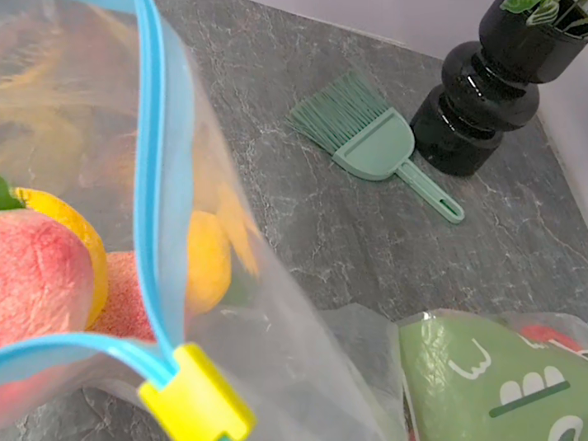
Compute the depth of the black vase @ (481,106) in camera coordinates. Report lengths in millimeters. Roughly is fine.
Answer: 551 millimeters
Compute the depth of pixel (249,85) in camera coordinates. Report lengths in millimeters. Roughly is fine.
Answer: 574 millimeters
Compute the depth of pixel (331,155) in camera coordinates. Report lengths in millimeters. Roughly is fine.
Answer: 554 millimeters
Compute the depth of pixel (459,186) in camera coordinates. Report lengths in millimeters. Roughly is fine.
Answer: 610 millimeters
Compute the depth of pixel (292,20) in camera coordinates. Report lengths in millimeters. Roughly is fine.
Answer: 669 millimeters
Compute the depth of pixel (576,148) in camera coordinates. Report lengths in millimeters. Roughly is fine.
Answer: 724 millimeters
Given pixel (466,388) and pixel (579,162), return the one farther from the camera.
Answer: pixel (579,162)
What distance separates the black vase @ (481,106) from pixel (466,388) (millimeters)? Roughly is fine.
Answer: 290 millimeters
